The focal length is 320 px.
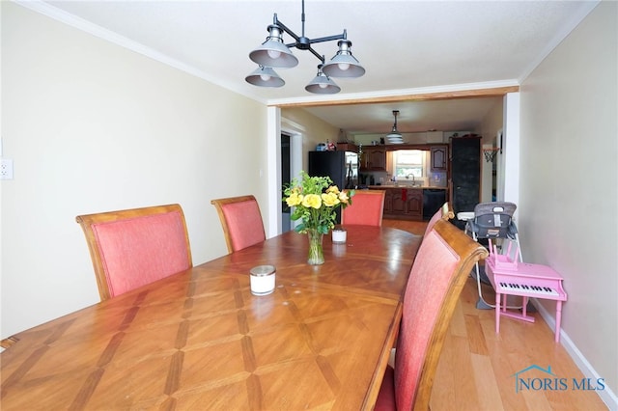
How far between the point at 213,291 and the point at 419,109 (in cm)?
559

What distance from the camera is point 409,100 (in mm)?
4035

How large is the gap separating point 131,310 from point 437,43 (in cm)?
278

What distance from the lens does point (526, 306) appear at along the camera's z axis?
9.29 feet

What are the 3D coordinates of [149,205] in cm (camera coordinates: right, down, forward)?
(-139, 0, 279)

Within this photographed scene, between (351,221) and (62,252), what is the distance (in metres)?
2.29

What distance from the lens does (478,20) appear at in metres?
2.20

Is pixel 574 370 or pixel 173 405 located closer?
pixel 173 405

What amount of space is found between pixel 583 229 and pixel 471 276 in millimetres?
1846

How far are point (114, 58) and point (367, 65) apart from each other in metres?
2.16

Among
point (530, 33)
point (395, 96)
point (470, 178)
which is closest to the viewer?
point (530, 33)

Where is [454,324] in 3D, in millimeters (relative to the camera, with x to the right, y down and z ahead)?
(1177, 966, 2605)

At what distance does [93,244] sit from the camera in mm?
1301

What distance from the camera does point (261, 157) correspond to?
457 centimetres

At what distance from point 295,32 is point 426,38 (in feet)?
3.30

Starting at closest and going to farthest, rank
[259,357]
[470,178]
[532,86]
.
1. [259,357]
2. [532,86]
3. [470,178]

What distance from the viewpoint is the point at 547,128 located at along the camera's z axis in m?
2.67

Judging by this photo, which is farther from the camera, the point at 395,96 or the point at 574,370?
the point at 395,96

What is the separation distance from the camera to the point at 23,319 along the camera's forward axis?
1964 millimetres

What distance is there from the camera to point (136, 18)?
2.21m

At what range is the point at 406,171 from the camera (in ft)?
30.3

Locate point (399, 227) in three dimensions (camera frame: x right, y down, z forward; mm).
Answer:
(2008, 483, 7156)

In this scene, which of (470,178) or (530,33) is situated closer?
(530,33)
